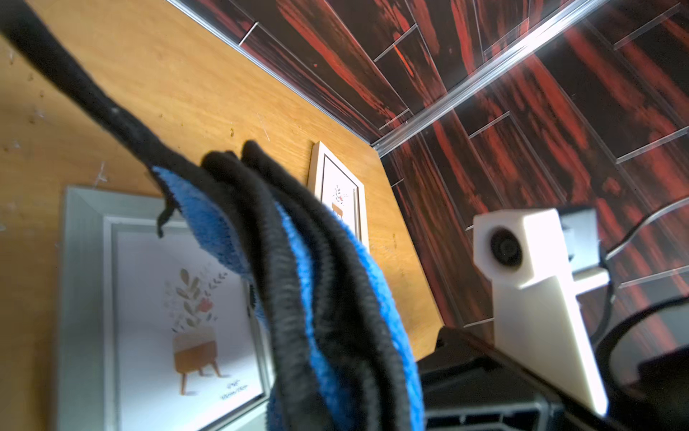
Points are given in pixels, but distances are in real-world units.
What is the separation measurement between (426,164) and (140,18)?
0.684m

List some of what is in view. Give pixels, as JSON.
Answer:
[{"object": "cloth", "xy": [336, 299]}]

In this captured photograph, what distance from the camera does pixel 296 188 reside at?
0.254 feet

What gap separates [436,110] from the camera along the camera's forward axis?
0.741 m

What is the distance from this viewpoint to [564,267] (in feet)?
0.320

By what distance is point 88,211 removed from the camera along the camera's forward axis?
17.7 centimetres

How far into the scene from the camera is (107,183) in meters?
0.194

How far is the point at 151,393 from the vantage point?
6.43 inches

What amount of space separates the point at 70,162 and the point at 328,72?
18.22 inches

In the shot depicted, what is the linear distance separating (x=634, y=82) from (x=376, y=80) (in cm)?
56.5

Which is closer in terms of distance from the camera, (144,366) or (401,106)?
(144,366)

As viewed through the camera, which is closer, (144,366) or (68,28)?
(144,366)

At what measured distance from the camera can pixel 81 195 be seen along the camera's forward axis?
178 millimetres

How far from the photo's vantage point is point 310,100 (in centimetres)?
57.2

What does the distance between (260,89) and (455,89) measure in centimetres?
56.6

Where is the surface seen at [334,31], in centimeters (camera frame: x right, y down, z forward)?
(-2.7, -32.7, 45.7)

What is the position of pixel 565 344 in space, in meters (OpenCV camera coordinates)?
(0.087, 0.049, 0.097)

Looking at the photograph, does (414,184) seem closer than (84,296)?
No
